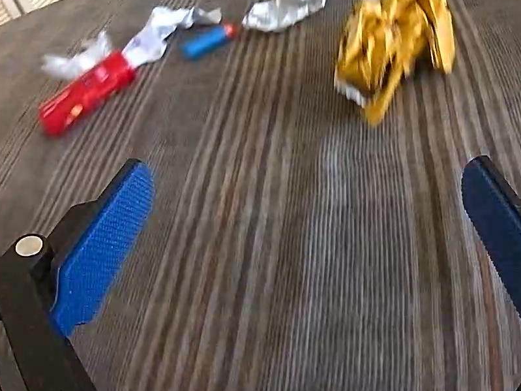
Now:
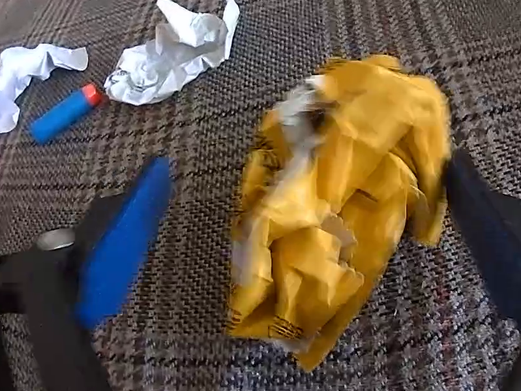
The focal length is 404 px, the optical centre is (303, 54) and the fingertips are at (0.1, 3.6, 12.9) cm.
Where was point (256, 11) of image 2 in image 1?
out of view
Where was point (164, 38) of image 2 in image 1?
out of view
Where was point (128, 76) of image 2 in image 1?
[258, 17]
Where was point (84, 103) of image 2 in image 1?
[223, 35]
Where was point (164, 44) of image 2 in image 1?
[282, 0]
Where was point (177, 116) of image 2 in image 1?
[291, 37]
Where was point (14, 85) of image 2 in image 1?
[163, 29]
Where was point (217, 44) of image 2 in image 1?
out of view
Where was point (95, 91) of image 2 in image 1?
[231, 28]
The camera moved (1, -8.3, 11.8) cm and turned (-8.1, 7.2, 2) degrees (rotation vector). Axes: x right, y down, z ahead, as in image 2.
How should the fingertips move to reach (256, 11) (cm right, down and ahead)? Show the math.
In image 1: out of view, so can't triangulate
Depth by eye ≈ 22.0 cm
Right of the camera = (x - centre x) × depth / focal length = (256 - 303) × 22.0 / 404 = -2.6 cm
Down from the camera = (y - centre y) × depth / focal length = (11 - 54) × 22.0 / 404 = -2.3 cm
From the fingertips = (right, down, depth) - fingertips = (-2.6, -2.3, 22.0) - (0.1, 3.6, 12.9) = (-2.7, -5.9, 9.1) cm
Would closing now pinch that exact spot? no
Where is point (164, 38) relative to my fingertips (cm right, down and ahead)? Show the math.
In image 1: out of view, so can't triangulate
Depth by eye ≈ 19.3 cm
Right of the camera ≈ -6.9 cm
Down from the camera ≈ -0.8 cm
From the fingertips = (right, down, depth) - fingertips = (-6.9, -0.8, 19.3) - (0.1, 3.6, 12.9) = (-7.0, -4.4, 6.4) cm
Would closing now pinch that exact spot? no
